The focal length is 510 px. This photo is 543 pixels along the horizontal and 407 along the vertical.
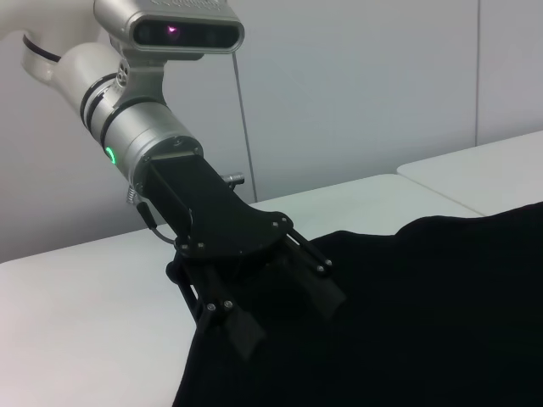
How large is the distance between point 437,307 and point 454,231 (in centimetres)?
15.2

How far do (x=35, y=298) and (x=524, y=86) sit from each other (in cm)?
80.9

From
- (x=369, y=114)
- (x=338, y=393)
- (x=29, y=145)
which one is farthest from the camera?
(x=369, y=114)

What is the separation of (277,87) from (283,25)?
9.0 centimetres

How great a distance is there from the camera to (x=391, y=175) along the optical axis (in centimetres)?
79.3

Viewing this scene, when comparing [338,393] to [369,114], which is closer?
[338,393]

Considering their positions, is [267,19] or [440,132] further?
[440,132]

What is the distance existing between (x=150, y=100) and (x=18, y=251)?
50.5 centimetres

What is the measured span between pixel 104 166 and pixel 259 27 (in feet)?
0.997

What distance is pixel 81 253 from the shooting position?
67.2 cm

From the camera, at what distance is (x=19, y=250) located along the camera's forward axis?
0.775 meters

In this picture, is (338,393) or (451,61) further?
(451,61)

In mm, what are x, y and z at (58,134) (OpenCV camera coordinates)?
(-308, -101, 732)

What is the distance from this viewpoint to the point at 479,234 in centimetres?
56.8

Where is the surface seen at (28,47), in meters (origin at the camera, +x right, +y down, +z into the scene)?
(-0.196, -0.126, 0.410)

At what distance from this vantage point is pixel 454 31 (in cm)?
81.1

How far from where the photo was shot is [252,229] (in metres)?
0.324

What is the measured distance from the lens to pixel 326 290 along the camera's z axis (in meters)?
0.307

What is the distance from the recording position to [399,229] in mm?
618

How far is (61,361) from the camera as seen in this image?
1.510 ft

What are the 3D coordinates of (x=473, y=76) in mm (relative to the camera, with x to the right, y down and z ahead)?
(322, -212, 849)

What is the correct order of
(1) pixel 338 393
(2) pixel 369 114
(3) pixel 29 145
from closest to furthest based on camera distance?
(1) pixel 338 393 → (3) pixel 29 145 → (2) pixel 369 114

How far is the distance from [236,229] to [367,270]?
0.237 metres
